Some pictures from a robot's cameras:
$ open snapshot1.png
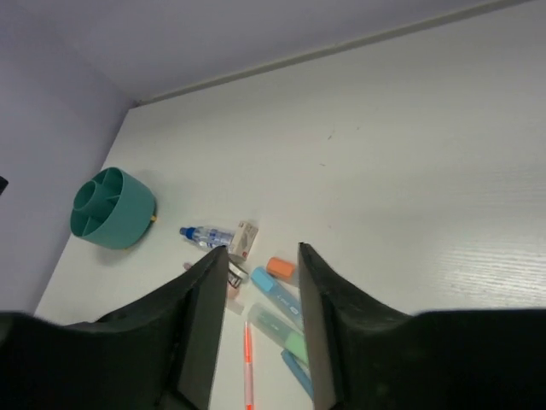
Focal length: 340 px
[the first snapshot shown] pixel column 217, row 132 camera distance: 69.3 centimeters.
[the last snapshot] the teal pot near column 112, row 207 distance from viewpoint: 62.7 centimeters.
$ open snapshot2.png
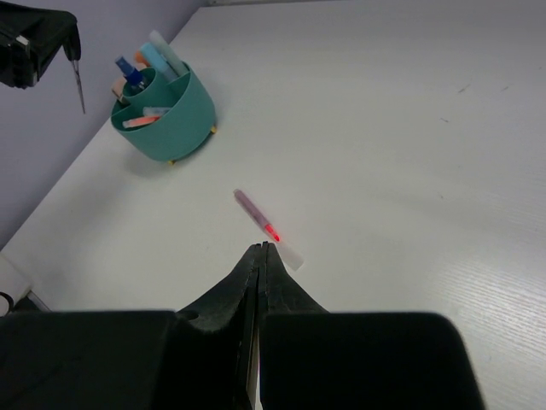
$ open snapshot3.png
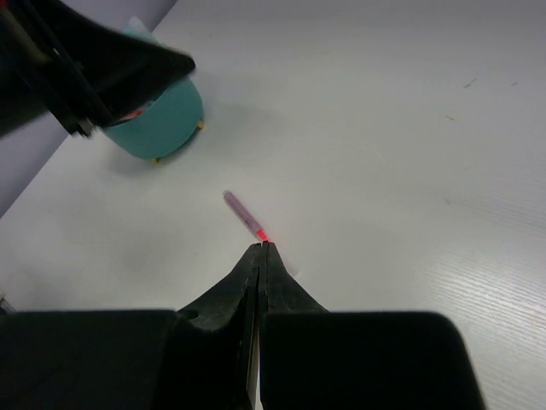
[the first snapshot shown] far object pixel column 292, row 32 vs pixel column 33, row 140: Pixel column 33, row 140.
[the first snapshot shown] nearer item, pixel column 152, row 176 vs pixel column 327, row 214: Pixel column 327, row 214.
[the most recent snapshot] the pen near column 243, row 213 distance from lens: 40.9 centimeters.
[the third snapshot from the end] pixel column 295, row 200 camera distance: 51.7 centimeters.
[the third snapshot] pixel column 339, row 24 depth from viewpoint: 52.2 centimeters.
